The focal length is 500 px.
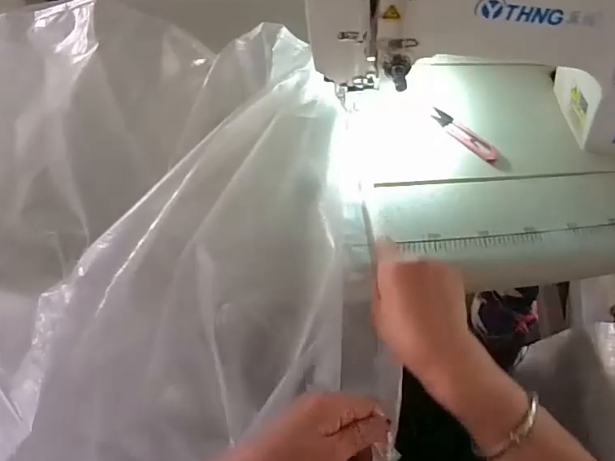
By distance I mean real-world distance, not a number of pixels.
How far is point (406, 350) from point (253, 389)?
14.3 centimetres

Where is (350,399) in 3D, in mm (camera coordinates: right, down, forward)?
(32, 129, 362)

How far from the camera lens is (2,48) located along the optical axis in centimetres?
56.3

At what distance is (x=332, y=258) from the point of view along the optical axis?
41.9cm

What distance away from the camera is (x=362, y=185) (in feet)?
1.661

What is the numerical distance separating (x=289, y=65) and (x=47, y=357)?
1.282 feet

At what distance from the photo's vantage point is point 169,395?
44.4 cm

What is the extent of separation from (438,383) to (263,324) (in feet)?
0.516

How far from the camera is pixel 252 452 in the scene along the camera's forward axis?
309mm

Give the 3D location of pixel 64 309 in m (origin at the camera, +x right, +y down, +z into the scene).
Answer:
(-0.199, 0.071, 0.374)

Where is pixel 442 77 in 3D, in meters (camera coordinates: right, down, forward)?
(0.169, -0.187, 0.582)

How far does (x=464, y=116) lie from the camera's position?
54.4 centimetres

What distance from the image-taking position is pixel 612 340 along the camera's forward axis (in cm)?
70.4

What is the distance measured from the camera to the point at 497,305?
25.10 inches

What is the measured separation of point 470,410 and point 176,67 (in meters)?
0.487

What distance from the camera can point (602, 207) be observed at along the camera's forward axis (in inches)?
18.63
